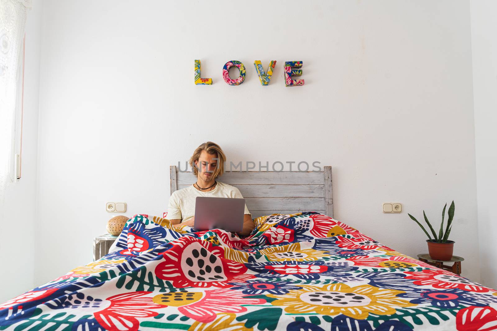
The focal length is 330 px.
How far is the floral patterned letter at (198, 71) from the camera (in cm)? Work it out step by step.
Endpoints: (199, 59), (199, 84)
True span ≈ 20.3 cm
Apparent span = 84 - 59 = 25 px
Depth = focal length × true span / apparent span = 330 × 20.3 / 25 = 268.0 cm
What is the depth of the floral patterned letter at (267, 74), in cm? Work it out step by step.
Endpoints: (261, 61), (261, 83)
True span ≈ 18.2 cm
Apparent span = 83 - 61 = 22 px
Depth = focal length × true span / apparent span = 330 × 18.2 / 22 = 273.0 cm
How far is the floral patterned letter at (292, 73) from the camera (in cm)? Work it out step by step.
Endpoints: (294, 61), (294, 86)
True span ≈ 20.5 cm
Apparent span = 86 - 61 = 25 px
Depth = focal length × true span / apparent span = 330 × 20.5 / 25 = 270.6 cm
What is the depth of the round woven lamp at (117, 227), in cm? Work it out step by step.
Endpoints: (123, 215), (112, 235)
True span ≈ 16.5 cm
Apparent span = √((123 - 112)² + (235 - 215)²) = 23 px
Depth = focal length × true span / apparent span = 330 × 16.5 / 23 = 236.7 cm
